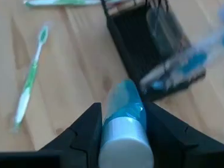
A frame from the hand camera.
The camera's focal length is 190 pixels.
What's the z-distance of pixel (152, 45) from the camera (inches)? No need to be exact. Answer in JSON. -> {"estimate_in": 13}
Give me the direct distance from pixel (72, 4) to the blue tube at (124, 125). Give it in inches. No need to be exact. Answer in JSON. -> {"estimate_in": 13}
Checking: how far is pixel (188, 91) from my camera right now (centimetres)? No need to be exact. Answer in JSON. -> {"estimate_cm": 31}
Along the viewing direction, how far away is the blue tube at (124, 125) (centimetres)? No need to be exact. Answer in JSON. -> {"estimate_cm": 8}
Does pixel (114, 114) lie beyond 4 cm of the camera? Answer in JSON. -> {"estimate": true}
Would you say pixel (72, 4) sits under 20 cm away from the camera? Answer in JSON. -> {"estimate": false}
